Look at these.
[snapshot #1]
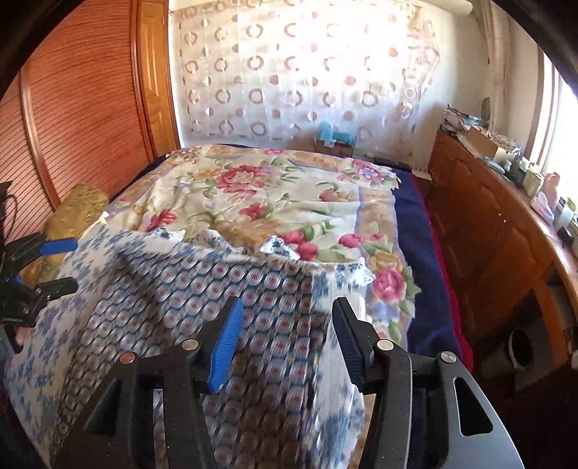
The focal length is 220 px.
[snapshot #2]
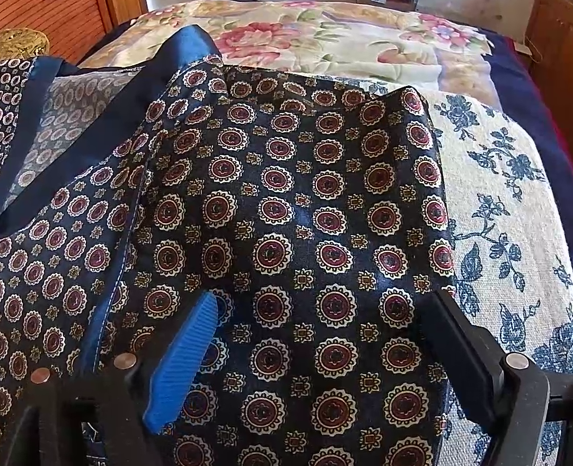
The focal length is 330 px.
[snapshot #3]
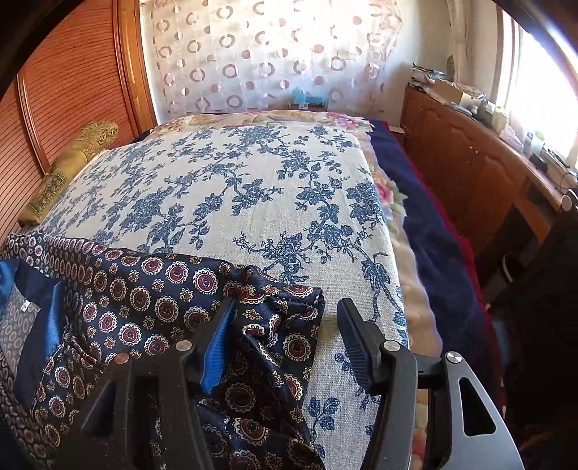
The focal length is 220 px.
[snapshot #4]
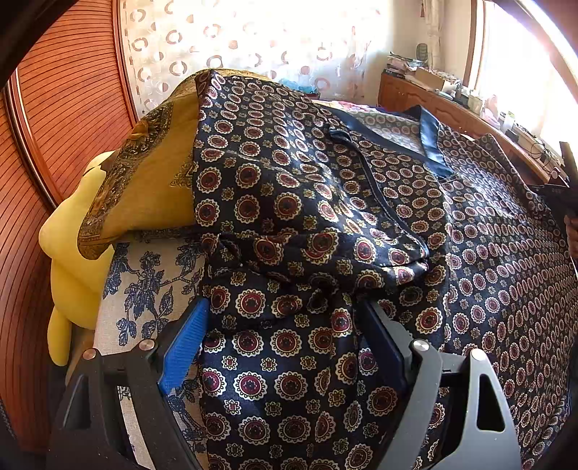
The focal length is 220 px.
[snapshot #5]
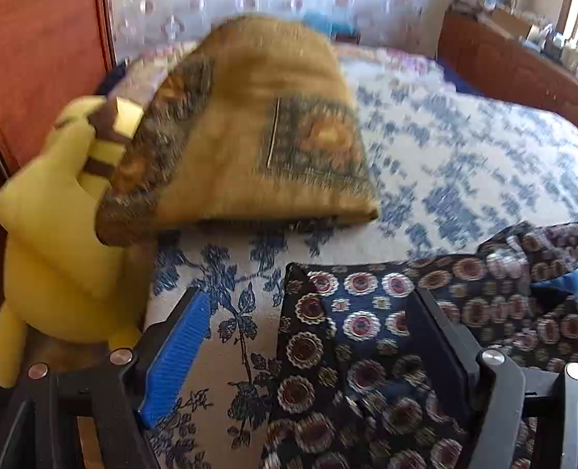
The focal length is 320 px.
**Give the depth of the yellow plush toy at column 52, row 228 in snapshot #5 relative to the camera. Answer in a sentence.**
The depth is 263mm.

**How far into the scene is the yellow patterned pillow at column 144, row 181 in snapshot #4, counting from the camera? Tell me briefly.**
146mm or so.

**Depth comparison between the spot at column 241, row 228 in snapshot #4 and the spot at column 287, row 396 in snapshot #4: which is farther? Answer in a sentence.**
That's the spot at column 241, row 228 in snapshot #4.

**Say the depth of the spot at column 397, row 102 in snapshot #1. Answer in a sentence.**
Its depth is about 1392mm.

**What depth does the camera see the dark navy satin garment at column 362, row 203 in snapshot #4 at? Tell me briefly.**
166mm, roughly.

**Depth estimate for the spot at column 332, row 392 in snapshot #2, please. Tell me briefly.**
100mm or so.

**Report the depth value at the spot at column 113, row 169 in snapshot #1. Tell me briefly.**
Roughly 910mm.

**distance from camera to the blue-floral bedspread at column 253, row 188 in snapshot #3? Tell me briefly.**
Approximately 194mm.

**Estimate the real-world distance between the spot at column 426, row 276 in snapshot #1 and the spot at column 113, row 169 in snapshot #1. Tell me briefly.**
Estimated: 1464mm.

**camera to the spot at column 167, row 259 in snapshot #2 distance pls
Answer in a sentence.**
The depth is 137mm.

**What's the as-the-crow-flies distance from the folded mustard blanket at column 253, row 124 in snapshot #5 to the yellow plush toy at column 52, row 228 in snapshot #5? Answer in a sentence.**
It comes to 235mm.

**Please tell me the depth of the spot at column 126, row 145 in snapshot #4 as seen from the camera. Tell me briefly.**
Estimated at 190mm.

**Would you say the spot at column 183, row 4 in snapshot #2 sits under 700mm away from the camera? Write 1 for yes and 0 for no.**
0

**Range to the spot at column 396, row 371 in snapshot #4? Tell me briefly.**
Maybe 64mm.

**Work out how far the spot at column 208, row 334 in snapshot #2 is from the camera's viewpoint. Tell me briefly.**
Somewhere near 102mm.

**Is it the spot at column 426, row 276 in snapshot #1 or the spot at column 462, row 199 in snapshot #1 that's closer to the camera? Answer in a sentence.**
That's the spot at column 426, row 276 in snapshot #1.

